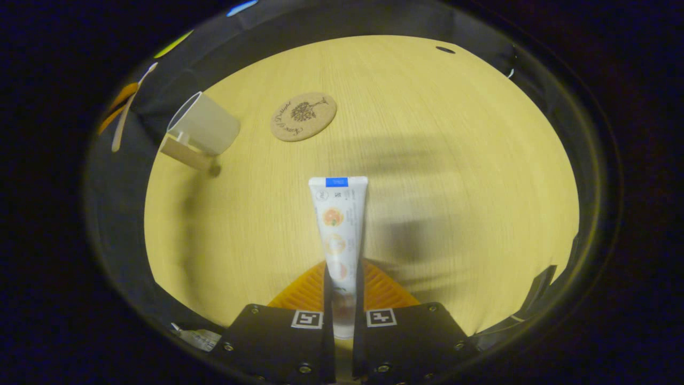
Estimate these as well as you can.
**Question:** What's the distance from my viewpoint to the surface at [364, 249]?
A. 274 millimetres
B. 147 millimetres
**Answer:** B

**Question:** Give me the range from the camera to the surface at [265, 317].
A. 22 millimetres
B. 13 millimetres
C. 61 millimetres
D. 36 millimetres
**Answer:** C

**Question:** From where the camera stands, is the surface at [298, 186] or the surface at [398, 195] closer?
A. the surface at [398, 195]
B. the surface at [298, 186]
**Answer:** A

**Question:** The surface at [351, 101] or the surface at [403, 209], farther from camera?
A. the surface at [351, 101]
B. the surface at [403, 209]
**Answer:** A

